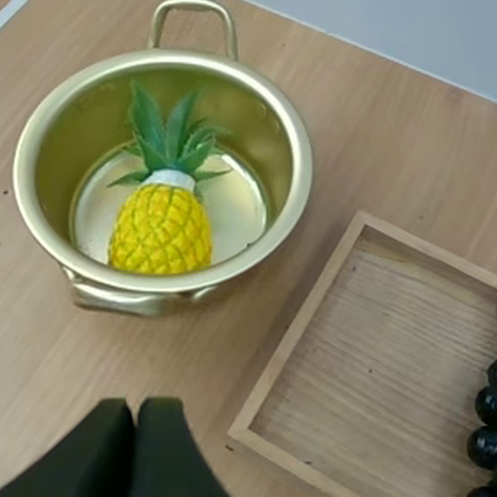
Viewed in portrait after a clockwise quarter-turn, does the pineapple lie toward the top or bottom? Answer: Top.
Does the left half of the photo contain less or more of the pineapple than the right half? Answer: More.
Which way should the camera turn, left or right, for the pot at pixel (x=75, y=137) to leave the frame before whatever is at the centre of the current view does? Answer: Right.
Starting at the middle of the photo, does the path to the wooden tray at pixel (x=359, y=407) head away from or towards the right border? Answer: Towards.
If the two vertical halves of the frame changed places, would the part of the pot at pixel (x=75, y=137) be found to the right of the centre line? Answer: Yes.
